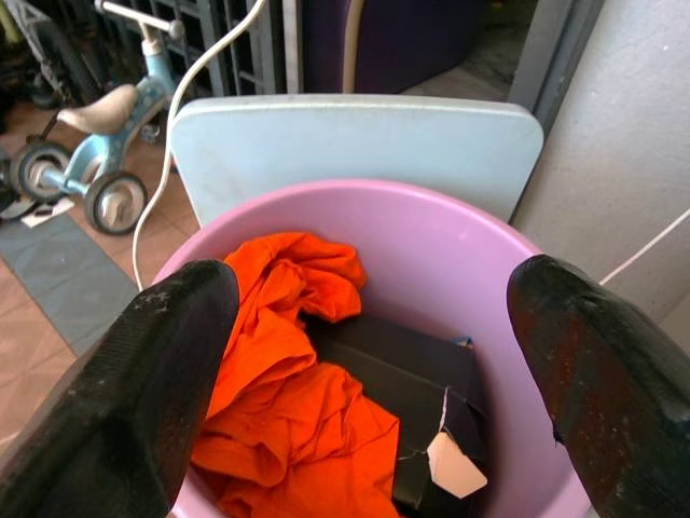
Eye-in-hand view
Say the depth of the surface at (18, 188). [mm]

1160 mm

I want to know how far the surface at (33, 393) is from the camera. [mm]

885 mm

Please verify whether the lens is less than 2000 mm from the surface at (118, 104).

yes

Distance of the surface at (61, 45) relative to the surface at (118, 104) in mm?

287 mm

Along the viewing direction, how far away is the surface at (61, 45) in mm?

1240 mm

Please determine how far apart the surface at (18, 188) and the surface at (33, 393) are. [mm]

584 mm

